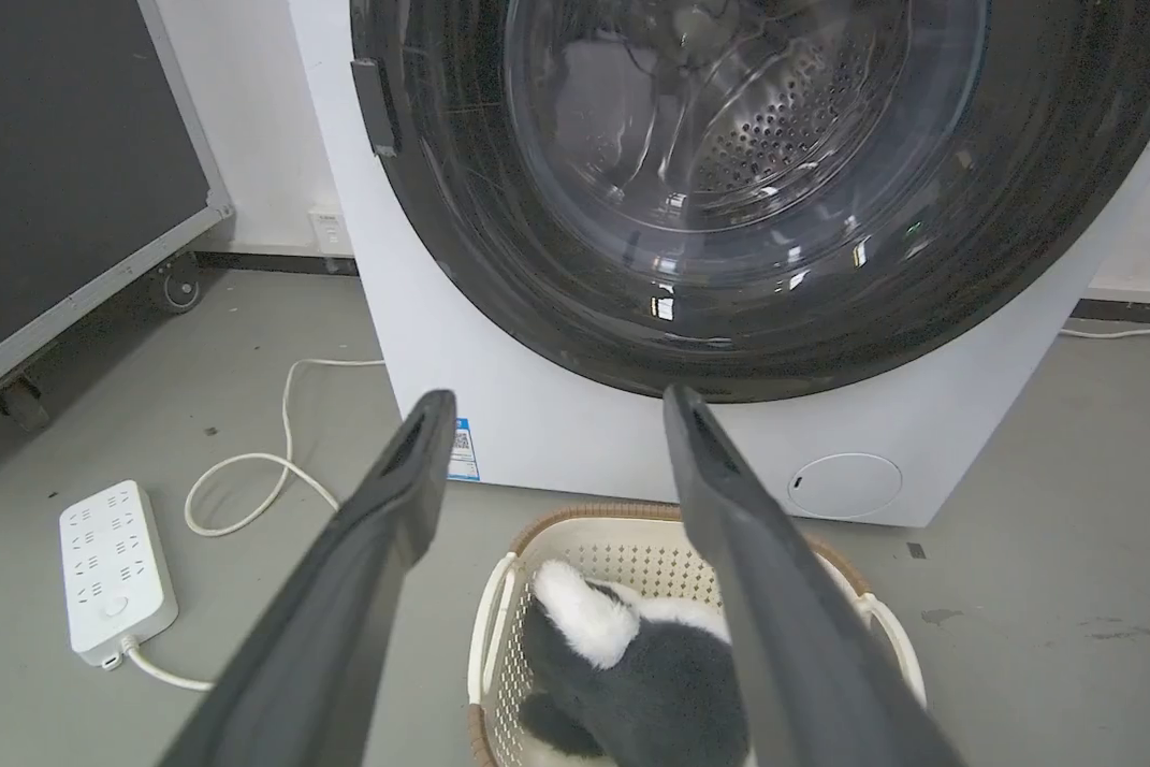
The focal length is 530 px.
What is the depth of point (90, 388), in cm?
88.2
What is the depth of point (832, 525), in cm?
62.6
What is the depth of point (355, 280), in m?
1.137
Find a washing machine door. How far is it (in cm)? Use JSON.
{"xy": [750, 161], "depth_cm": 40.8}
